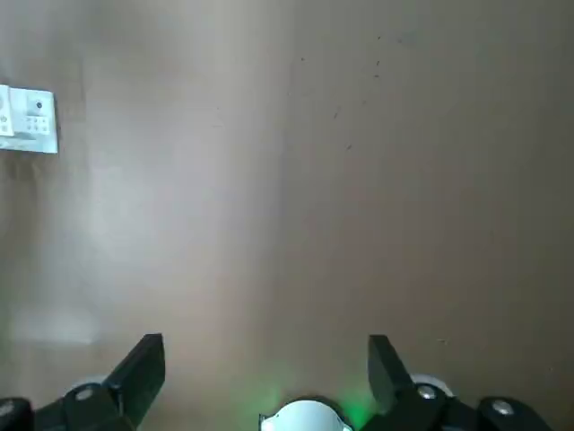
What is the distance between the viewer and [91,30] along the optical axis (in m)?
0.540

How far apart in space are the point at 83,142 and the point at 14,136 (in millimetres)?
111

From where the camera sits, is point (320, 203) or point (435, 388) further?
point (320, 203)

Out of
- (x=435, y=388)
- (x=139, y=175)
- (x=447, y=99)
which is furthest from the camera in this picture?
(x=139, y=175)

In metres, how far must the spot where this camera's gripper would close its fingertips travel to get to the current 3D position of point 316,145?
0.455

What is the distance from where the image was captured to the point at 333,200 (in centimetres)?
59.5

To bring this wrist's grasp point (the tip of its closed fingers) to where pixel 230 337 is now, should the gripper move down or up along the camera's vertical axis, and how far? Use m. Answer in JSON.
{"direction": "down", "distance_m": 0.177}

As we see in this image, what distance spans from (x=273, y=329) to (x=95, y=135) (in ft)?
1.530

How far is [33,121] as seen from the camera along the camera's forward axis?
1.870 feet

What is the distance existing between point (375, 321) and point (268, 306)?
0.664 feet

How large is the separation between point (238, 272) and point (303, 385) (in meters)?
0.272

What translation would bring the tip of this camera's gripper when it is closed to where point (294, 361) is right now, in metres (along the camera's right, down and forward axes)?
(0.021, 0.228, 0.523)

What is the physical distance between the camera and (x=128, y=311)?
0.663 meters

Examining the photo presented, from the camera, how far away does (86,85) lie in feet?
1.841

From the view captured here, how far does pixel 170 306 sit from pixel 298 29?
532 millimetres

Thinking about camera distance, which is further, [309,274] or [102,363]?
[102,363]

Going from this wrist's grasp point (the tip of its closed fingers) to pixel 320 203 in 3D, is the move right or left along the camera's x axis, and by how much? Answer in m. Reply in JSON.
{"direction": "right", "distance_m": 0.064}

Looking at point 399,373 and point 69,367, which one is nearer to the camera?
point 399,373

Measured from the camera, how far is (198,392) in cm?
70.5

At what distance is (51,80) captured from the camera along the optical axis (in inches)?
22.06

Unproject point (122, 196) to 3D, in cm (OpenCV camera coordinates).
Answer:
(-29.0, -3.6, 60.6)

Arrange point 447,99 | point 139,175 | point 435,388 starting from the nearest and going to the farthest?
point 435,388, point 447,99, point 139,175

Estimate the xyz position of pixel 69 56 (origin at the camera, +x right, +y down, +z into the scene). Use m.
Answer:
(-0.350, -0.257, 0.550)

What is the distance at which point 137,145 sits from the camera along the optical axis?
583 mm

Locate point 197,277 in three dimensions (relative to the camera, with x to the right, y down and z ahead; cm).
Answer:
(-16.7, 11.2, 64.0)

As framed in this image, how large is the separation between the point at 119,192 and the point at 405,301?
0.549m

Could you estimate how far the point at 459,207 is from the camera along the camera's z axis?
0.591 metres
